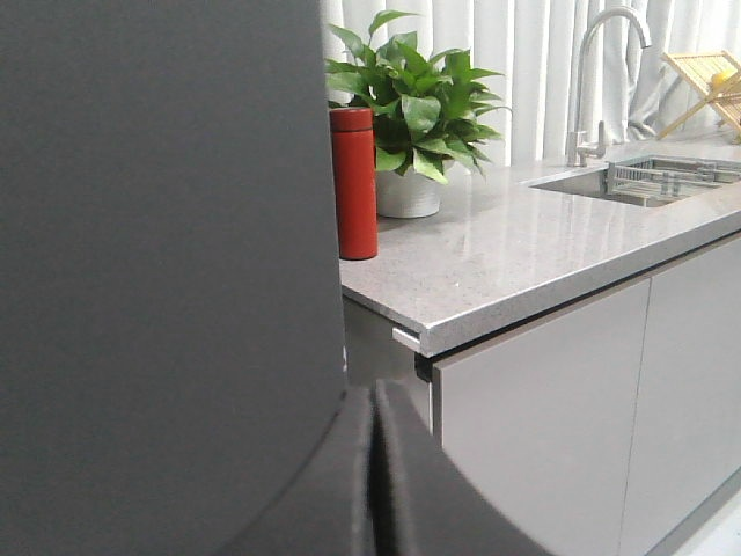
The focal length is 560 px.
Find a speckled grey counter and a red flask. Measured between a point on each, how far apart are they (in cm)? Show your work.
Speckled grey counter: at (521, 254), depth ≈ 91.6 cm
Red flask: at (353, 183), depth ≈ 88.2 cm
Offset in the image plane ≈ 29.1 cm
Depth offset = 91.6 - 88.2 = 3.4 cm
Total distance = √(offset in the image plane² + depth offset²) = √(29.1² + 3.4²) = 29.3 cm
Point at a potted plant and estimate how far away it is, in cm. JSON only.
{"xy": [411, 104], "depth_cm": 99.5}
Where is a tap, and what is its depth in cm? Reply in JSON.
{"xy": [573, 145], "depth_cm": 159.9}
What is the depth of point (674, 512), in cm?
128.6
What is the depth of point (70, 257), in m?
0.338
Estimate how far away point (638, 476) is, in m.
1.127
